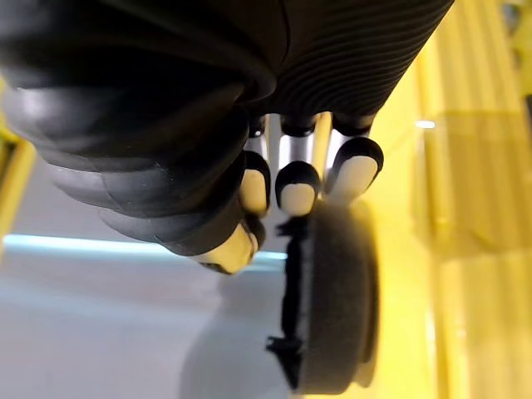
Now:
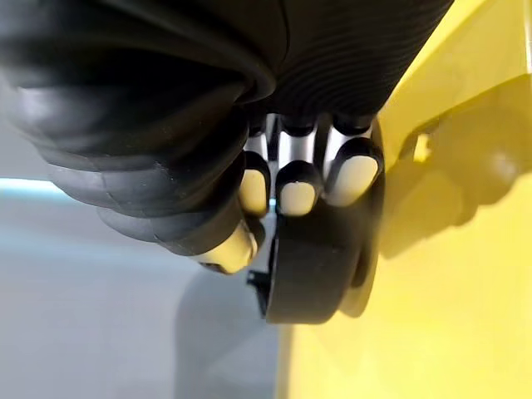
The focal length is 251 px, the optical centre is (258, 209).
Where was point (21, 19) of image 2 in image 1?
on the gripper
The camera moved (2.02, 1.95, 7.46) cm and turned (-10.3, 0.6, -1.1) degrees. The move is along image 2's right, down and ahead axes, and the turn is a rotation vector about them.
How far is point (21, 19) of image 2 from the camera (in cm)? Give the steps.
Match in image 1: it moves with the camera, so can't triangulate
Depth ≈ 3.7 cm
